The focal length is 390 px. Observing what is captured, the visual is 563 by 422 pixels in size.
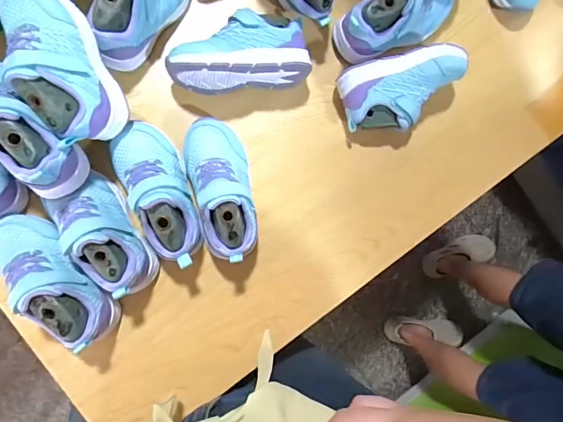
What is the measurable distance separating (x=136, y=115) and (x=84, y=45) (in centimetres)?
9.6

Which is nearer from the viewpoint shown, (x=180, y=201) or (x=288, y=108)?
(x=180, y=201)

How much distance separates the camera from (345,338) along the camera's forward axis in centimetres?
122.9

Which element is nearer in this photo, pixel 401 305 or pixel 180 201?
pixel 180 201

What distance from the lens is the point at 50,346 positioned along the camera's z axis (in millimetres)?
426

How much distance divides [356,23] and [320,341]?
1.009 m

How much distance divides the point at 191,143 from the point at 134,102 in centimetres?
9.9

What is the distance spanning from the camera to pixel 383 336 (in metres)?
1.292

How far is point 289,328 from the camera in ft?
1.500

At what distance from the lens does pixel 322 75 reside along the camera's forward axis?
1.566 feet

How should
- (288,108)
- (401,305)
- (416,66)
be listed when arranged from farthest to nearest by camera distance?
(401,305)
(288,108)
(416,66)

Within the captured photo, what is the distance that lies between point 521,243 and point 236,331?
1.272 metres

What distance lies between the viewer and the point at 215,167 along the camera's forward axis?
400mm

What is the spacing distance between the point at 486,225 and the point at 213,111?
1194 millimetres

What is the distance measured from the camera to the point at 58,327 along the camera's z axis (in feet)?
1.178

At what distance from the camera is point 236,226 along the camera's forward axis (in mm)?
387

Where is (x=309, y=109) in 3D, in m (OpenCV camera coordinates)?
(0.034, -0.124, 0.473)

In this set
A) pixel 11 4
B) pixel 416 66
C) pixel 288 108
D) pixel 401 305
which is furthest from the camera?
pixel 401 305

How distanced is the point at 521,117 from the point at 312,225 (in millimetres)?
318

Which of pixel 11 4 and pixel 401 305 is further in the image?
pixel 401 305

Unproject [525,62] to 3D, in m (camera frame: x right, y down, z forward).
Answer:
(0.329, -0.200, 0.518)

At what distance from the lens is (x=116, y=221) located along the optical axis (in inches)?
15.60

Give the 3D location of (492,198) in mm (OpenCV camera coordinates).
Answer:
(751, -46, 1368)
